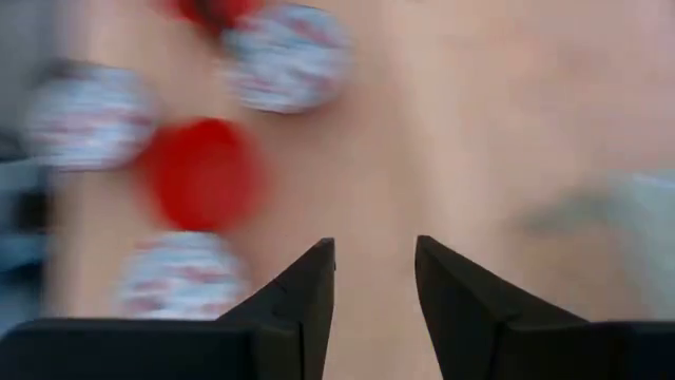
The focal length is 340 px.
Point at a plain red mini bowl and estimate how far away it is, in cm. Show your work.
Position in the image: (203, 168)
Edge pixels: (182, 128), (231, 227)
Span in pixels = √((231 - 182)² + (227 - 128)²) = 110 px
Real span ≈ 11.6 cm
Depth = focal length · real span / span in pixels = 340 · 11.6 / 110 = 35.9 cm
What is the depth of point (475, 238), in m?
0.319
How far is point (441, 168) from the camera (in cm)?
34.0
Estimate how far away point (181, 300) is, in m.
0.338
